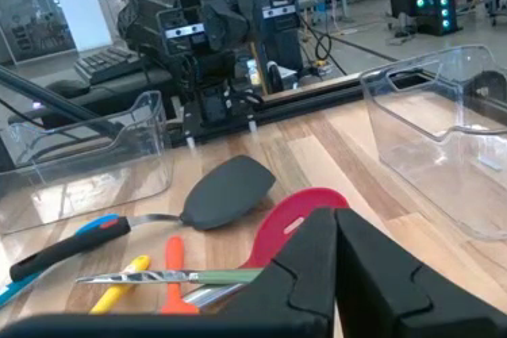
To place a cup beside the black-handled turner on the side away from the handle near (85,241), should it go left or right of the black-handled turner in the image? Answer: right
If I want to set a napkin beside the handle on the side away from the black-handled turner, which side of the handle is that in the image, right or left? Answer: left
